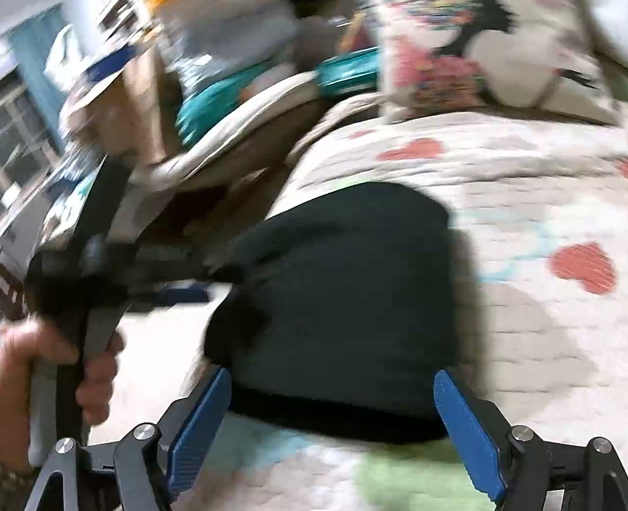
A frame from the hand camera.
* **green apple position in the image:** not found
* **quilt (x, y):** 561,219
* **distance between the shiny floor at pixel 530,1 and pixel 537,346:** shiny floor not found
